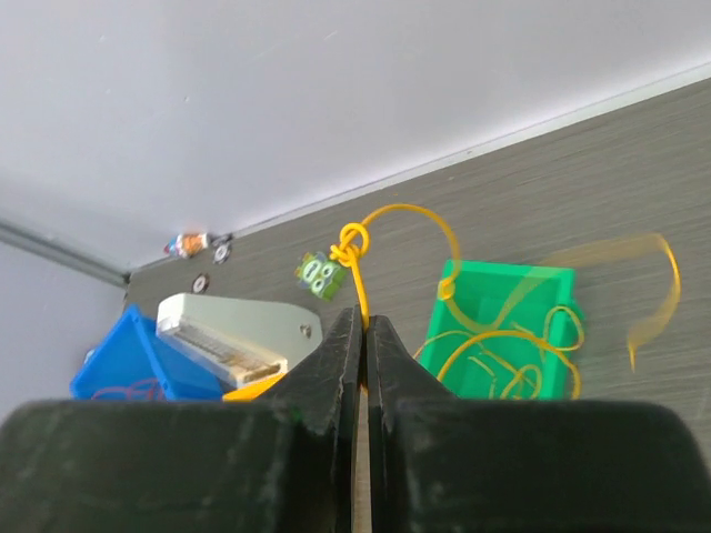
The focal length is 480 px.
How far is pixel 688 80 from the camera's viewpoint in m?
0.479

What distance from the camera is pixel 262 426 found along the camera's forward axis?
0.113ft

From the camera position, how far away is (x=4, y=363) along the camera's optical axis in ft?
2.604

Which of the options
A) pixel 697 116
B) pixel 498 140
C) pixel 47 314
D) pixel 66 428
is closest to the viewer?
pixel 66 428

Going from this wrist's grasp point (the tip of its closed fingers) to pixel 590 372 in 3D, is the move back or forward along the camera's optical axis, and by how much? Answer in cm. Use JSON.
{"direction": "forward", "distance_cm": 27.6}

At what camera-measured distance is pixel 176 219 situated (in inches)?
31.56

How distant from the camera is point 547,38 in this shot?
0.471 metres

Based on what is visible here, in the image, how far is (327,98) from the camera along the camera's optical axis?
1.821 ft

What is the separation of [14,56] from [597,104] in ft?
2.083

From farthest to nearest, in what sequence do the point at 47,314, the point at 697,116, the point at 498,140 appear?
the point at 47,314 > the point at 498,140 > the point at 697,116

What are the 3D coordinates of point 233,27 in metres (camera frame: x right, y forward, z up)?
(-0.120, 0.477, 0.236)

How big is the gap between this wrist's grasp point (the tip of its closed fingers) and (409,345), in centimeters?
40.3

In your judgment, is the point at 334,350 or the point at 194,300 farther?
the point at 194,300

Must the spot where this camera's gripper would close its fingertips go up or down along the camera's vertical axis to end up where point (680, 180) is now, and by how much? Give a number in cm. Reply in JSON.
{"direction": "up", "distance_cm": 10.0}

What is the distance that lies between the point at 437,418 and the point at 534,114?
0.591 meters

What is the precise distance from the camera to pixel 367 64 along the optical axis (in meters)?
0.511

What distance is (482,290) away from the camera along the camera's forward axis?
1.534 ft

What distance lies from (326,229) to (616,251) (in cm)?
37.9

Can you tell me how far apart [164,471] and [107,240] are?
0.945m

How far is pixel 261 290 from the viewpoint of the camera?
717 millimetres

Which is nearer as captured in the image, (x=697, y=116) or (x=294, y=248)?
(x=697, y=116)

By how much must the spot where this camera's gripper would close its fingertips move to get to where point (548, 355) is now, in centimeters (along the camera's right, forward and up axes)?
(15.3, 23.2, -5.5)

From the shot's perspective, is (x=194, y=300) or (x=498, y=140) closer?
(x=194, y=300)

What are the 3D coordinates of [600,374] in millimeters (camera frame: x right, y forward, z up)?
(220, 420, -97)

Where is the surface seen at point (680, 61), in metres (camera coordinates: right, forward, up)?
(0.337, 0.481, 0.213)

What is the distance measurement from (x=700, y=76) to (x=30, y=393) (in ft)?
3.411

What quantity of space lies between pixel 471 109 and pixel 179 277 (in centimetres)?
56.9
